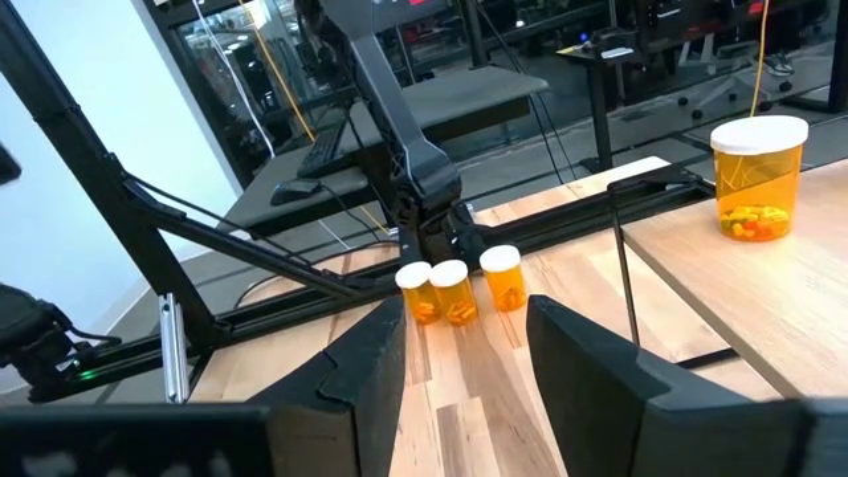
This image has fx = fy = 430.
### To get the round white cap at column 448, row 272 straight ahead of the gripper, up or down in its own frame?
down

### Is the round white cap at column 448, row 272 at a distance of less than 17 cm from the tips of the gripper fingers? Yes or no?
no

